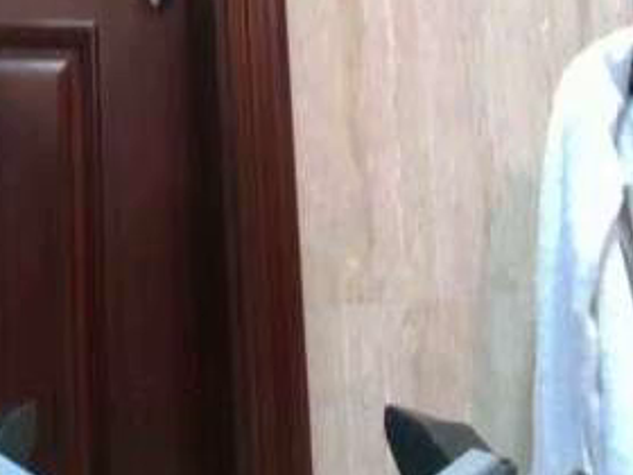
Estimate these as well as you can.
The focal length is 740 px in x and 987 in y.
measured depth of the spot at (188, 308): 33.4 in
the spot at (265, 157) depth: 31.0 in
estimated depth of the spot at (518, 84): 37.4 in
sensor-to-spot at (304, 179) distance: 32.3 in
